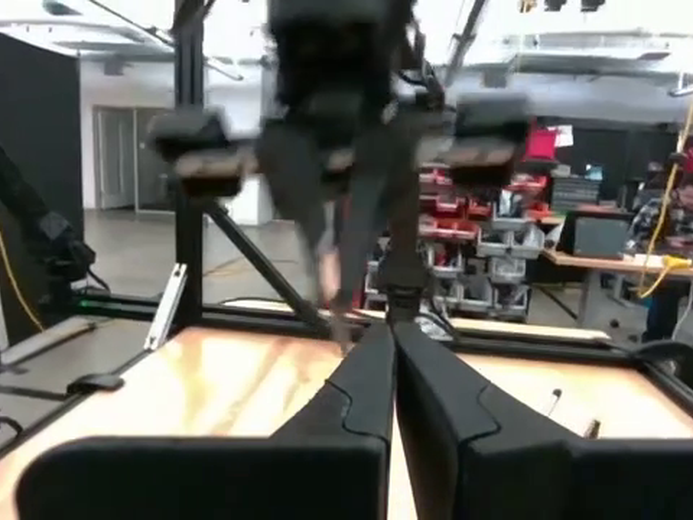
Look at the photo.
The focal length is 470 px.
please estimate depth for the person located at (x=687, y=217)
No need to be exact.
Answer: 256cm.
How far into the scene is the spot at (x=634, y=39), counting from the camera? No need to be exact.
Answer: 418cm.
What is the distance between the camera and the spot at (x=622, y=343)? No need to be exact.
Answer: 76cm.
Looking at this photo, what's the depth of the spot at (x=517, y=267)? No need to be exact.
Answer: 221cm.
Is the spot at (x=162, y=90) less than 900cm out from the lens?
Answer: Yes.
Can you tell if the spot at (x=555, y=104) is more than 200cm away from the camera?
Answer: Yes.
